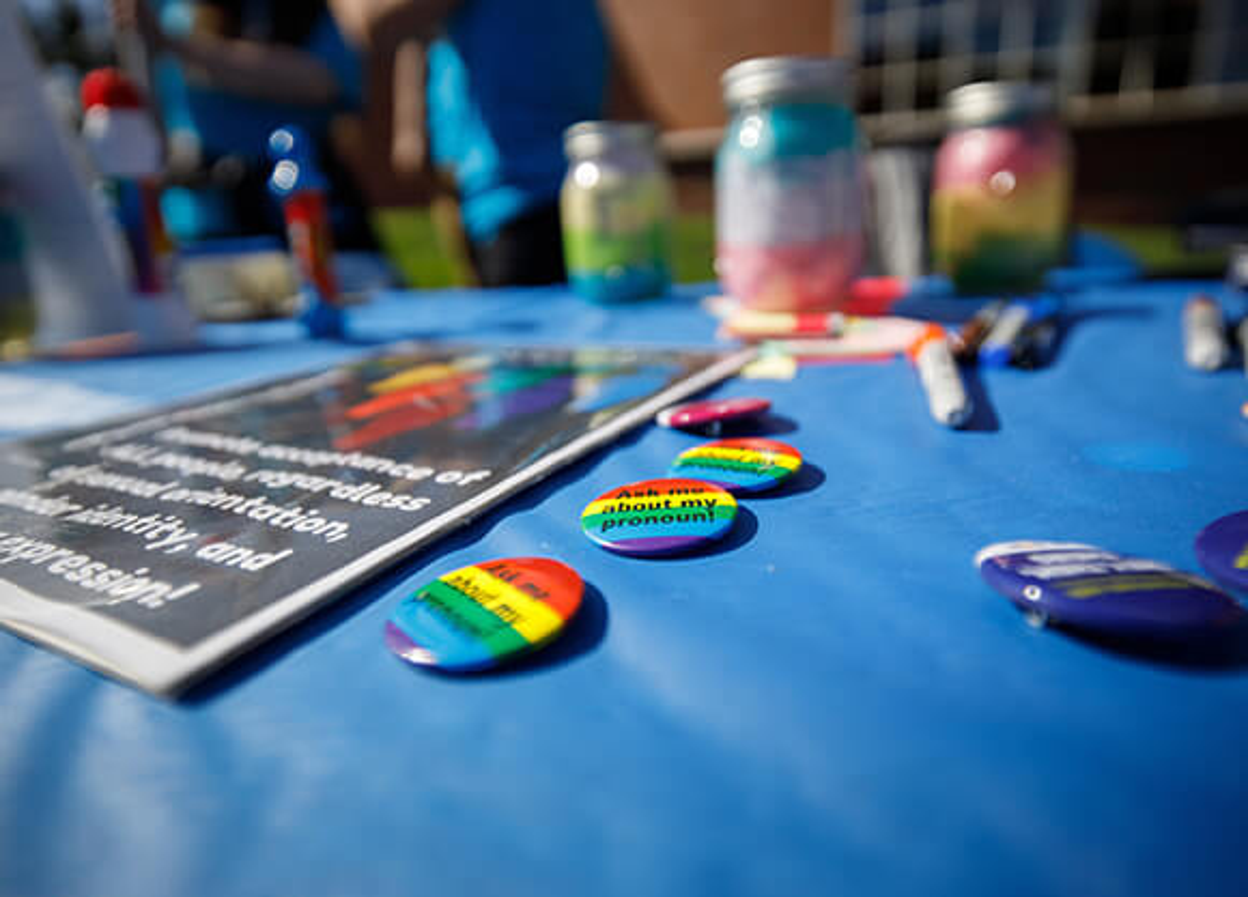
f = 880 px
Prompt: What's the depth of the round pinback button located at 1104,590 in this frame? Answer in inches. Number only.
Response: 8.1

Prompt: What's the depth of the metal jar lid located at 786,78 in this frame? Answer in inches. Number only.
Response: 17.7

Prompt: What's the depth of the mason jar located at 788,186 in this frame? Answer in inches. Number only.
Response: 18.1

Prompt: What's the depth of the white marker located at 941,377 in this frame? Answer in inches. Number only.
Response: 13.9

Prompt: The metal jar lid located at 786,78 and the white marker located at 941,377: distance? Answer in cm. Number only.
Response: 19.3

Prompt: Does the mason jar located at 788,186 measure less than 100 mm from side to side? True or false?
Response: True

